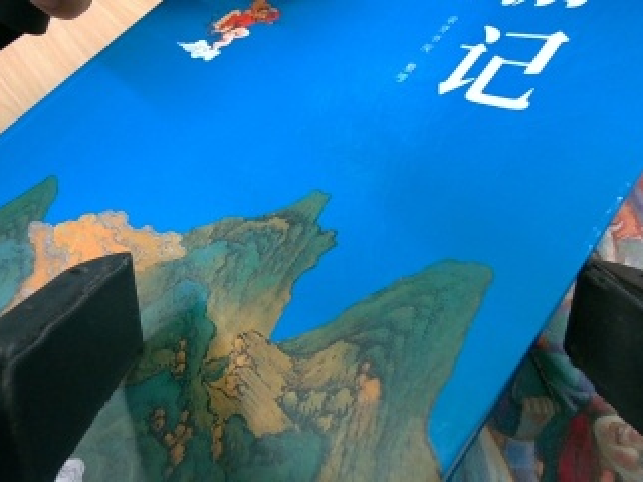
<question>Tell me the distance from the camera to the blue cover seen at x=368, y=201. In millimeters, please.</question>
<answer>91</answer>
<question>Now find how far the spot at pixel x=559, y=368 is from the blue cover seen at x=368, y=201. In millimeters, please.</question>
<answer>57</answer>
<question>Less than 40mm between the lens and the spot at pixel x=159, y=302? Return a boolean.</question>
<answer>false</answer>
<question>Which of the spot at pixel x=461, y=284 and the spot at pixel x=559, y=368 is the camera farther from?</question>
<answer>spot at pixel x=559, y=368</answer>
